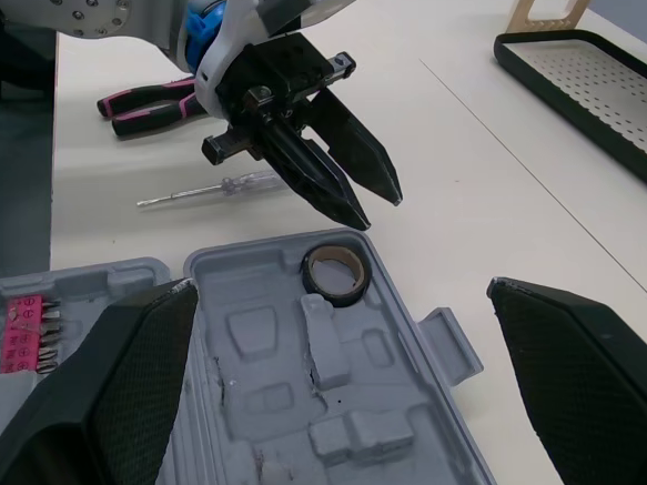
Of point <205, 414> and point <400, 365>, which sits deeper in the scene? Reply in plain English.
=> Point <400, 365>, I'd say.
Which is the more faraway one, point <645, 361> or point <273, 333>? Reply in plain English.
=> Farther: point <273, 333>
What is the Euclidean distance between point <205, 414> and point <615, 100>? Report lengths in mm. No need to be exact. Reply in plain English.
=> Just about 570 millimetres.
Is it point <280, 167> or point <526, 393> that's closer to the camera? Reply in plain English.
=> Looks like point <526, 393>.
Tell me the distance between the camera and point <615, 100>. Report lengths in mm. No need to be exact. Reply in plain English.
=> Roughly 519 millimetres from the viewpoint.
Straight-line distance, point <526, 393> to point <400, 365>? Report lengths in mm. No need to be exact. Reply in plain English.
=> My estimate is 158 millimetres.
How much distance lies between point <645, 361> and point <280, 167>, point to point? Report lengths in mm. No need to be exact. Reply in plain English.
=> They're about 198 millimetres apart.
